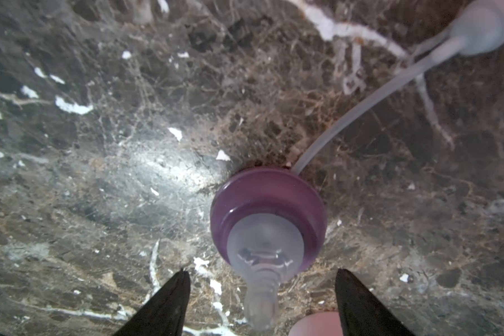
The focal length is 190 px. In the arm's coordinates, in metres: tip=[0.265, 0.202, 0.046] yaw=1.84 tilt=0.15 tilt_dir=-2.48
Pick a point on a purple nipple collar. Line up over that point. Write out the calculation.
Purple nipple collar: pixel (268, 215)
Where the gripper would land: (263, 236)
Gap right in the image ≈ 0.003 m
Gap up in the image ≈ 0.030 m
Image right, in the arm's axes = (cos(yaw), sin(yaw)) = (cos(1.84), sin(1.84)) = (-0.266, 0.964)
Image up, in the arm's axes = (-sin(yaw), cos(yaw)) = (-0.964, -0.266)
Move = gap right × image right + gap up × image up = 0.003 × (-0.266, 0.964) + 0.030 × (-0.964, -0.266) = (-0.030, -0.005) m
Goal = tip + move = (0.265, 0.202) + (-0.030, -0.005) = (0.235, 0.197) m
Length of the move = √((-0.030)² + (-0.005)²) = 0.030 m
Already lined up (within 0.02 m)? 0.030 ≥ 0.02, so no
